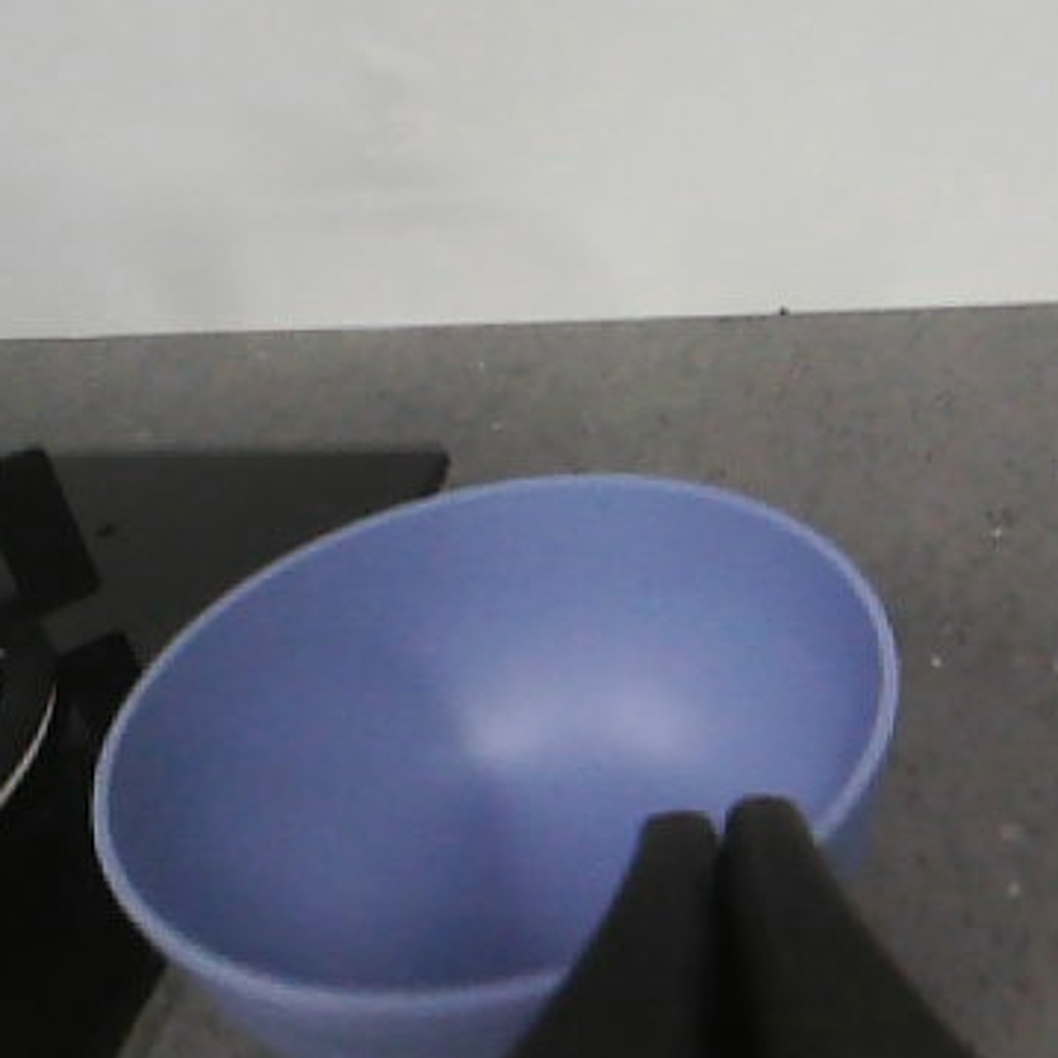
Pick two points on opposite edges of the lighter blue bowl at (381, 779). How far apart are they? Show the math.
True size ≈ 14.5 cm
Edge pixels: (169, 957), (828, 544)
Apparent size = √((828 - 169)² + (957 - 544)²) = 778 px
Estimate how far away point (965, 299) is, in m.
0.56
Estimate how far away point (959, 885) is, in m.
0.32
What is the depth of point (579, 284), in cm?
56.5
